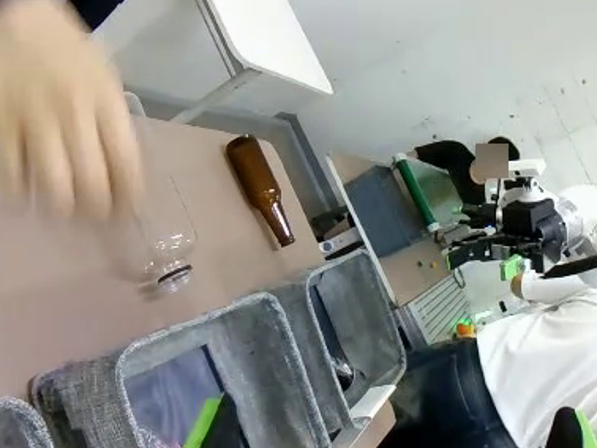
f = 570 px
Prompt: Give me the depth of the point at [245, 48]. Give it in m.
Response: 1.215 m

Prompt: Which is nearer in depth, the point at [247, 291] or the point at [40, 325]?
Response: the point at [40, 325]

Prompt: Report the depth difference of the point at [294, 311] with respect to the point at [73, 286]. Give it in m.
Response: 0.163 m

Prompt: Guess how far the point at [185, 390] is from the lens. Give it in m.
Response: 0.599 m

Prompt: Based on this photo, what's the distance between the point at [185, 390] and the point at [294, 311]? Give it in m.
Response: 0.173 m

